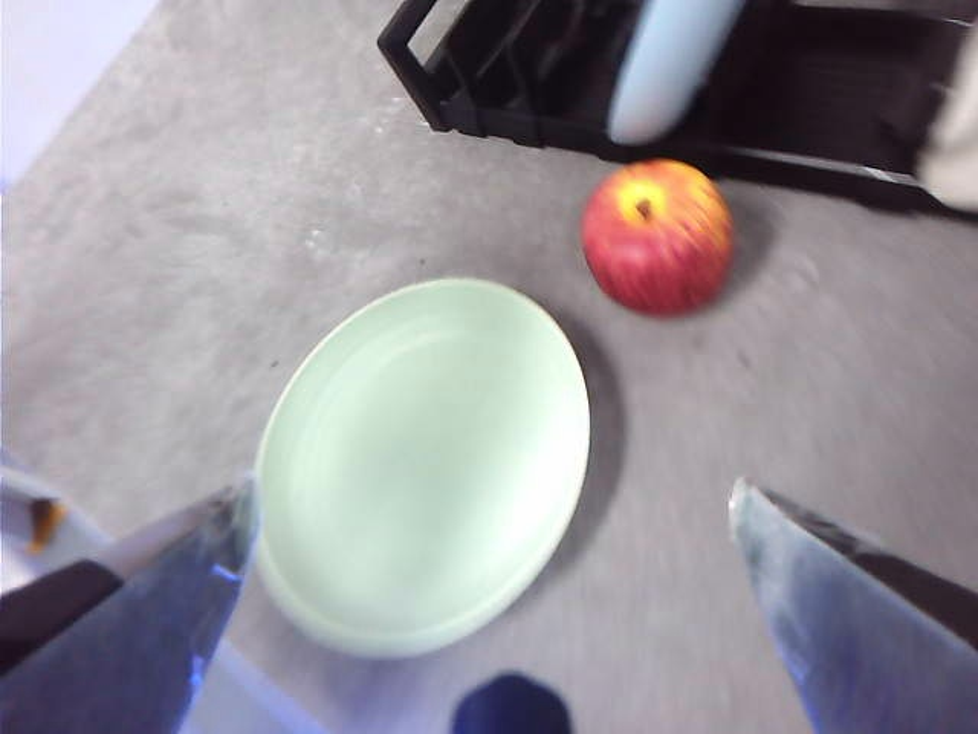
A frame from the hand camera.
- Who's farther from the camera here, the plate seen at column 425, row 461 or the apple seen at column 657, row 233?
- the plate
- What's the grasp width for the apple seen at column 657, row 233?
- 7.1 centimetres
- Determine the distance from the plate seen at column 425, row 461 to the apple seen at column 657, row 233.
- 17.7 centimetres
